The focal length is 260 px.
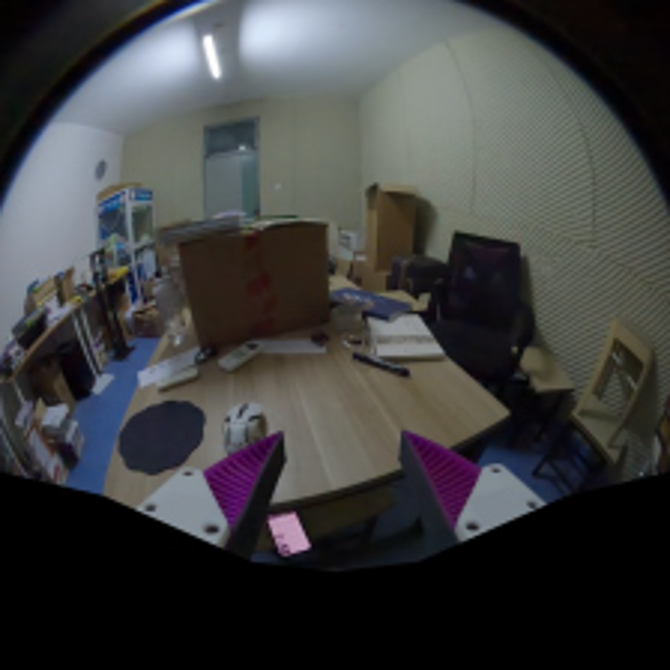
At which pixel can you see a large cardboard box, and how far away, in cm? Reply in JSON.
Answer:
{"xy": [255, 285], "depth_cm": 68.4}

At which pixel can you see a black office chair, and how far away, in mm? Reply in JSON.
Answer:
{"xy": [483, 303], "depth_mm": 1388}

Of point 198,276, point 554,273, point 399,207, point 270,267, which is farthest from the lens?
point 399,207

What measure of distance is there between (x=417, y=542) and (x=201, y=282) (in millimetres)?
1185

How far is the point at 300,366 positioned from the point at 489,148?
1.905 meters

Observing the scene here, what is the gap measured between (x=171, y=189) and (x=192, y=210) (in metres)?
0.555

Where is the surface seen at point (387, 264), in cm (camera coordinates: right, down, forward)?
(47.7, -64.0, 232.3)

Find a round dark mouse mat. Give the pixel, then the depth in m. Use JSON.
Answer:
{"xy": [160, 438], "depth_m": 0.394}

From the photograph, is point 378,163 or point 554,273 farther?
point 378,163

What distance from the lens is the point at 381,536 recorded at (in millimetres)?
791

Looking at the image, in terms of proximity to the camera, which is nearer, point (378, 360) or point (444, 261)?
point (378, 360)

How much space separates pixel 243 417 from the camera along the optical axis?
1.366 ft

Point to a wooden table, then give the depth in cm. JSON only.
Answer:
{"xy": [345, 420], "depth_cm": 46.3}

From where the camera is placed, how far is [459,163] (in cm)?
158.0

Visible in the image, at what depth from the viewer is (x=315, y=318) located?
0.809 meters

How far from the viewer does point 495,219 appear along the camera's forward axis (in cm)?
142.4

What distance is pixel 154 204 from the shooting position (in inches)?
114.35

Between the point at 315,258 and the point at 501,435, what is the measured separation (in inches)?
54.68

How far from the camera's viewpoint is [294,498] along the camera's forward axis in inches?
12.55

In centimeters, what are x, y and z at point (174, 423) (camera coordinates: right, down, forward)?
(-32.7, 18.1, 43.6)

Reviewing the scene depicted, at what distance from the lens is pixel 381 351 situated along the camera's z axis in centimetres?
64.2
